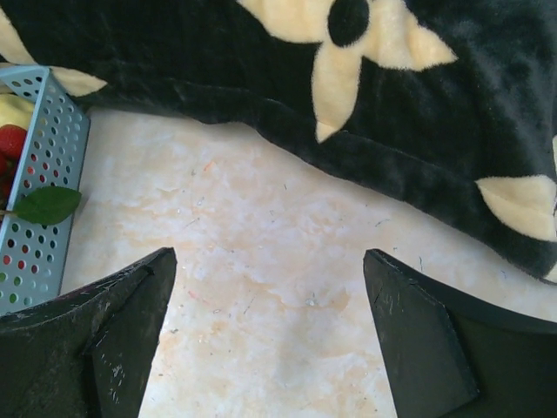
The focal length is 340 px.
approach-axis distance from fingertips to the red strawberry at (12,135):
0.197 meters
end effector to the light blue basket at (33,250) axial:
0.095 meters
sideways move to the red strawberry at (12,135):
left: 0.263 meters
